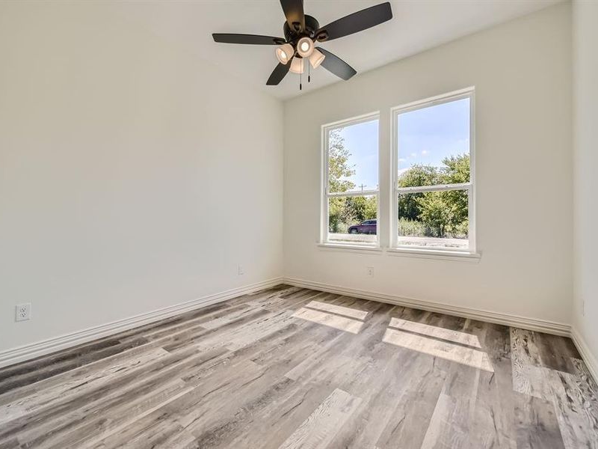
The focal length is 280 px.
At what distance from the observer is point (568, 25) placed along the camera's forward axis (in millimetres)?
2545

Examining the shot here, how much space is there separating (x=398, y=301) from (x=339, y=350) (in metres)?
1.45

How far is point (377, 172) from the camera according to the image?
3.68 metres

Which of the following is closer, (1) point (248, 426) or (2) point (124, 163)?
(1) point (248, 426)

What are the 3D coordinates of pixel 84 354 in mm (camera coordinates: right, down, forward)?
(-1669, 1006, 2148)

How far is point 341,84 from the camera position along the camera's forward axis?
12.8 feet

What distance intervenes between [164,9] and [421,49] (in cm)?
267

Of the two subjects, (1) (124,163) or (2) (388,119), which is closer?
(1) (124,163)

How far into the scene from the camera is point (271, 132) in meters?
4.33

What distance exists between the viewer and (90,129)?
2395mm

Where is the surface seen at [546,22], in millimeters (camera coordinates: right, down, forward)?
(2247, -1836, 2624)

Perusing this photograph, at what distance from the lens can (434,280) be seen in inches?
126

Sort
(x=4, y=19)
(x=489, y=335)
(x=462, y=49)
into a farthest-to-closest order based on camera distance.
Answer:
(x=462, y=49), (x=489, y=335), (x=4, y=19)

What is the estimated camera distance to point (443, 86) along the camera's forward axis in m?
3.15

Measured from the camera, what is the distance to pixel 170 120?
9.82ft

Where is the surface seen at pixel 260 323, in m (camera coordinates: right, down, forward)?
(-0.39, 0.99, 2.82)

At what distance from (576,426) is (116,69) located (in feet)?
13.4

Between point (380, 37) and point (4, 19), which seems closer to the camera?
point (4, 19)

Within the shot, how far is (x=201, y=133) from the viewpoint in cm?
331

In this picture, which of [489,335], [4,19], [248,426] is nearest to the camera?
[248,426]

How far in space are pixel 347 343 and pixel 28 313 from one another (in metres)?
2.50

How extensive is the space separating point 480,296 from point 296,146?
3.09 m

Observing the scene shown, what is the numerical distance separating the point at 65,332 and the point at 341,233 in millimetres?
3151
